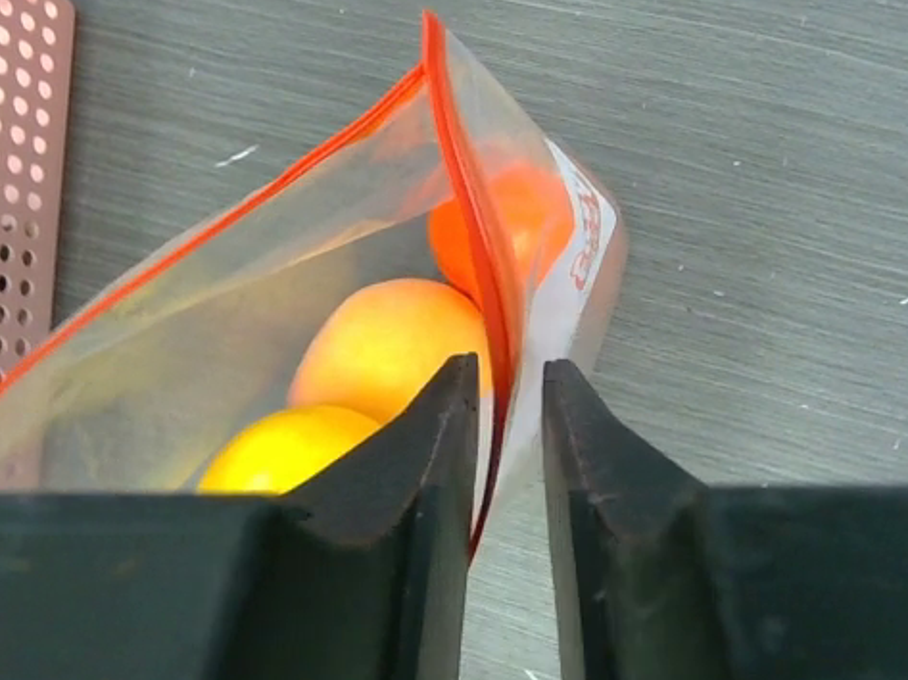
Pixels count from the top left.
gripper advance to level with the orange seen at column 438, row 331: 9.3 centimeters
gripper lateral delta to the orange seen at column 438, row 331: 3.0 centimeters to the left
